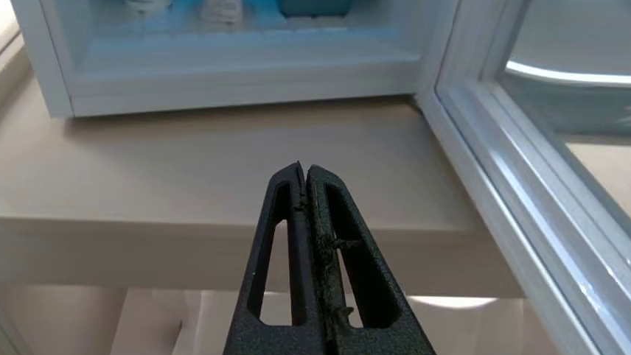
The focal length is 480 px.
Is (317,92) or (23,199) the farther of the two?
(317,92)

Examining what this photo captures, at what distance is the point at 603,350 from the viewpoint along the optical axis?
0.25 m

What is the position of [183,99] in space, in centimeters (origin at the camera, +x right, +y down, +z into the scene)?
(-12.3, -7.1, 44.0)

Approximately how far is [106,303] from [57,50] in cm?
50.9

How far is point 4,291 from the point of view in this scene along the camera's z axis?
455mm

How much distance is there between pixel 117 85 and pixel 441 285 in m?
0.33

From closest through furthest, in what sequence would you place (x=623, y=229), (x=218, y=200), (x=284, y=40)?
(x=623, y=229) → (x=218, y=200) → (x=284, y=40)

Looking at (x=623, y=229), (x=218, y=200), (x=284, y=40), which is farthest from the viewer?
(x=284, y=40)

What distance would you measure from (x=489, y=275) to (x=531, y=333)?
0.56 metres

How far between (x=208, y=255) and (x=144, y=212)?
2.47 inches

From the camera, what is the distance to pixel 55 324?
57.1cm

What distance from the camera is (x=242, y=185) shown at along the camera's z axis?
39.5 cm

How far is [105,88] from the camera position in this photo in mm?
413

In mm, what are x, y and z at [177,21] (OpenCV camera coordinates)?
(-141, -158, 489)

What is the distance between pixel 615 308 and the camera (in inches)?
10.15

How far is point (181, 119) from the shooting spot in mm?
455

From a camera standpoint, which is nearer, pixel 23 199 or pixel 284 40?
pixel 23 199

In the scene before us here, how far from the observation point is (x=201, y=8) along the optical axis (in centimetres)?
51.3

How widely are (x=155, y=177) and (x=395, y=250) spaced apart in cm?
20.6

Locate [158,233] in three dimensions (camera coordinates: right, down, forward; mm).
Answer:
(-122, 43, 363)

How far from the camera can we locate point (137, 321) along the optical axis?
0.82 metres

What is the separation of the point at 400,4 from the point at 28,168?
1.230ft
